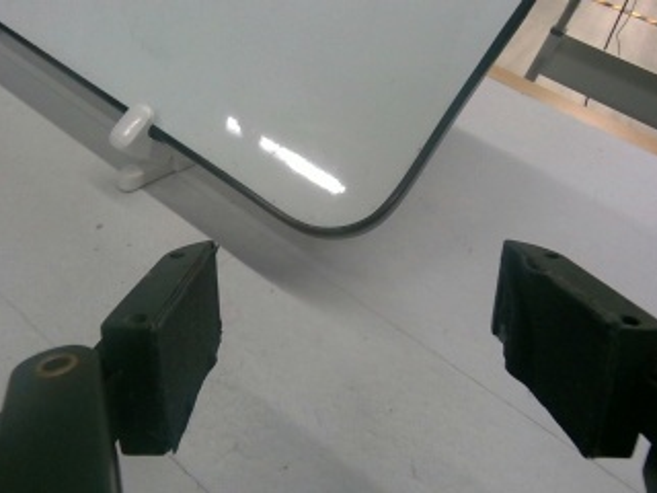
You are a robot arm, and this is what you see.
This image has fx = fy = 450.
Pixel column 619, row 448: more than 0.13 m from the lens or not? (yes/no)
No.
Let me know the depth of the clip at column 132, row 126. Give it in m.
0.187 m.
What's the camera's distance to pixel column 243, row 64, in m?
0.189 m.
